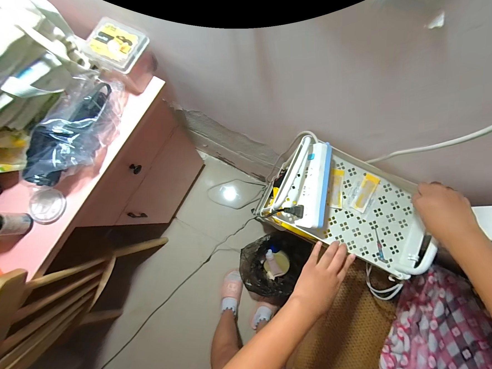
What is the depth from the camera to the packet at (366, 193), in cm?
48.7
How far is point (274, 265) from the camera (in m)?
1.030
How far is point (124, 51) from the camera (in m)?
0.424
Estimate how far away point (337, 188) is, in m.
0.484
